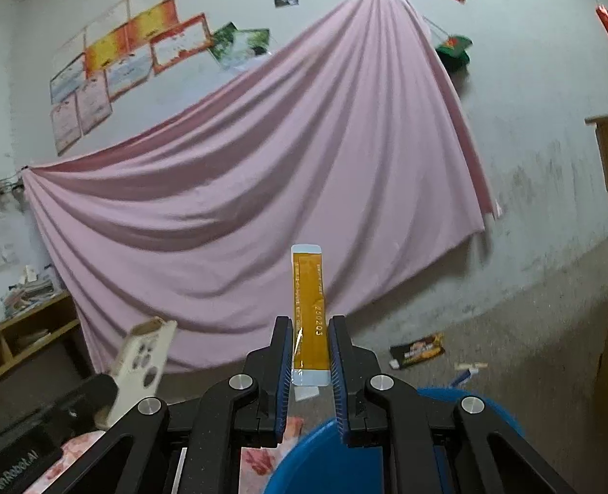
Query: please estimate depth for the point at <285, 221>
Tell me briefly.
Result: 1.004 m.
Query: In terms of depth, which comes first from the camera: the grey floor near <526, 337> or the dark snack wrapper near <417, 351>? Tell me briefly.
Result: That's the grey floor.
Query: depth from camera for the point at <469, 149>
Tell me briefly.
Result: 0.895 m or so.
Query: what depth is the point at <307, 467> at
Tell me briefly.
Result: Roughly 0.275 m from the viewpoint.
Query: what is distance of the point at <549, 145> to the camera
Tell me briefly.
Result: It's about 0.952 m away.
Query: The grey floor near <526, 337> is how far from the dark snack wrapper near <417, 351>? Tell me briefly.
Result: Best guess: 0.436 m.
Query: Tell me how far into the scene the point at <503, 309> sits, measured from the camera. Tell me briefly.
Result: Approximately 1.042 m.
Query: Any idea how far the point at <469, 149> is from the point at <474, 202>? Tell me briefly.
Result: Approximately 0.187 m.
